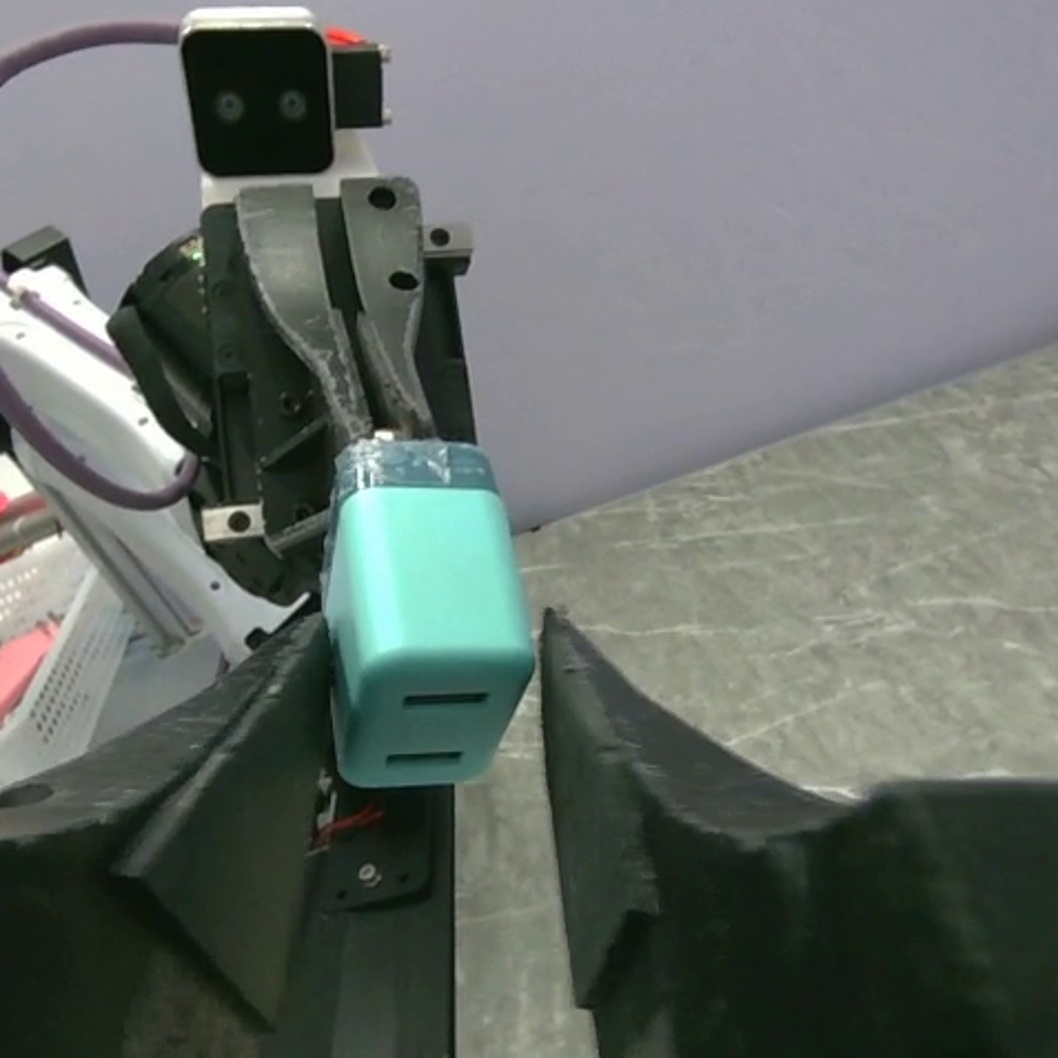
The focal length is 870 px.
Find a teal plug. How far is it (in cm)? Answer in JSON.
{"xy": [424, 588], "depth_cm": 12.3}
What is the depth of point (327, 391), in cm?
17.5
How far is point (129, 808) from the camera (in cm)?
7.0
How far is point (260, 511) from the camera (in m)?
0.24
